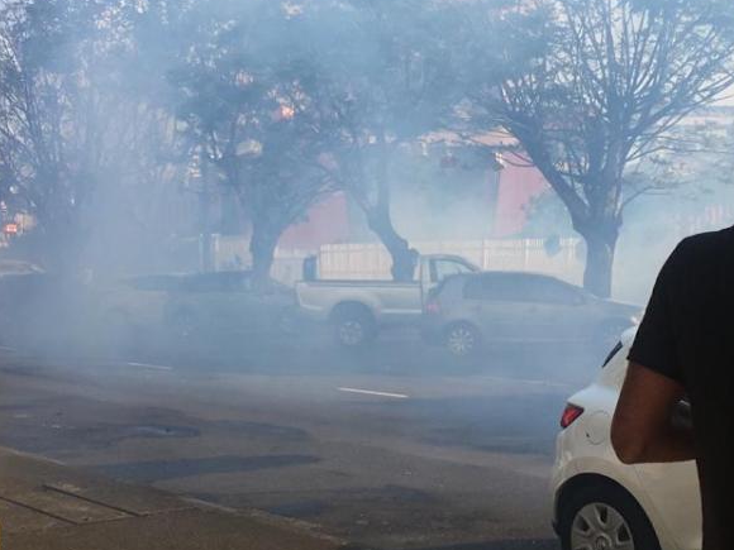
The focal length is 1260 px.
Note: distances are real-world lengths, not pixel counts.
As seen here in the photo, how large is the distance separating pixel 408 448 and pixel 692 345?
8935 millimetres

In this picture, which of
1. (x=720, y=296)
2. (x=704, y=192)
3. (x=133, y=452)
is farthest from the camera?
(x=704, y=192)

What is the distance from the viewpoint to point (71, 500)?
8.44 metres

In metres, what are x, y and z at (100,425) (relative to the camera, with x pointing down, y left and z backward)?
(1.51, 2.68, -12.60)

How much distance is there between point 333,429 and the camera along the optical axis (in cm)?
1213

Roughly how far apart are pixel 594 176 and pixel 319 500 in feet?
38.8

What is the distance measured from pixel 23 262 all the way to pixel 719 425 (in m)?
30.1

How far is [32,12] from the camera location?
1046 inches

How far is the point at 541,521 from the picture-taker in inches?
306

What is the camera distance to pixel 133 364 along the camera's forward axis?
19.7m

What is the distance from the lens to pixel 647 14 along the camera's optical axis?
16.8 meters

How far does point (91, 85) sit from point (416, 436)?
55.4 feet

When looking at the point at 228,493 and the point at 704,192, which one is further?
the point at 704,192

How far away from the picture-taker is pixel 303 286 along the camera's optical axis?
22783 mm

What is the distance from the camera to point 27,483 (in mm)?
9074

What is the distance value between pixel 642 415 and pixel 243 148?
2219 centimetres

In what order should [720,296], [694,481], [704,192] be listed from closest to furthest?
[720,296], [694,481], [704,192]

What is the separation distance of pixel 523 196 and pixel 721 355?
23.6 meters

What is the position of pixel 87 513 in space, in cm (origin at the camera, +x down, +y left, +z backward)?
(152, 178, -799)

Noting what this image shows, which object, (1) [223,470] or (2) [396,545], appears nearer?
(2) [396,545]

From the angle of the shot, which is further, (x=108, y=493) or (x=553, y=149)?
(x=553, y=149)

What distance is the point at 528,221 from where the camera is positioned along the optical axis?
25.9 m

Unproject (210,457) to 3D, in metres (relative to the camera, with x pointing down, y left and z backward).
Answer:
(1.52, 1.31, -10.50)
